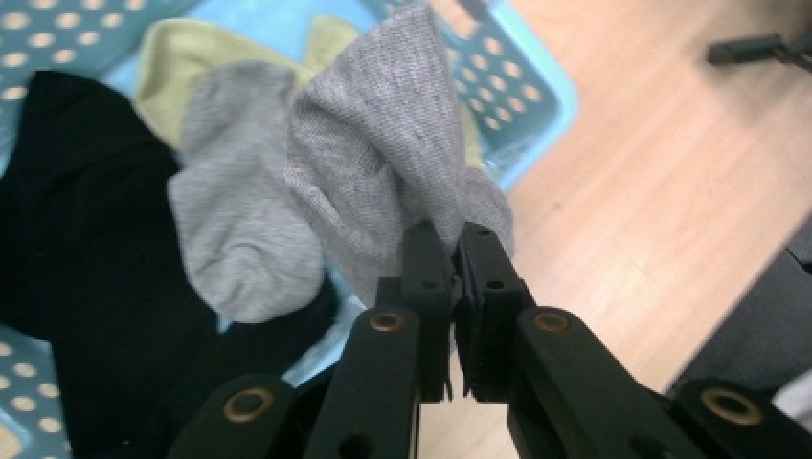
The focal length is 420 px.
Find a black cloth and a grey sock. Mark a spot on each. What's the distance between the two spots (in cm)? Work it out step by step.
Black cloth: at (96, 293), depth ≈ 21.6 cm
Grey sock: at (249, 243), depth ≈ 22.4 cm
Offset in the image plane ≈ 8.2 cm
Depth offset = 22.4 - 21.6 = 0.8 cm
Distance = √(offset in the image plane² + depth offset²) = √(8.2² + 0.8²) = 8.2 cm
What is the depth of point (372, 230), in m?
0.12
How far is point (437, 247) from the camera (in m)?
0.10
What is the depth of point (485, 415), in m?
0.27
